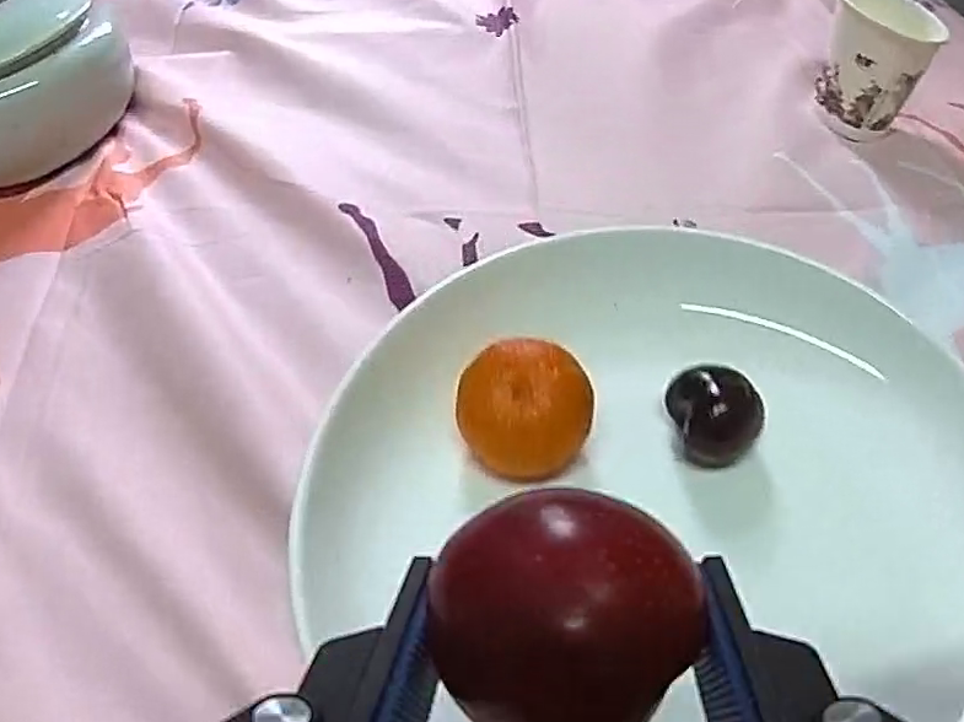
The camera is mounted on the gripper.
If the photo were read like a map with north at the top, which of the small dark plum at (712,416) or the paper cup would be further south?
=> the small dark plum
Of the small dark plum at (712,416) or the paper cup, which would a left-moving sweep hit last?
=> the small dark plum
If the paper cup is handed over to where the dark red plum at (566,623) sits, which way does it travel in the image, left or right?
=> left
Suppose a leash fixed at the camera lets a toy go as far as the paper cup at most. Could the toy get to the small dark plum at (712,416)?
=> yes
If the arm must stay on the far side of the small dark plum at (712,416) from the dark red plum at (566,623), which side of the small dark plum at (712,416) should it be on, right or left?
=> right
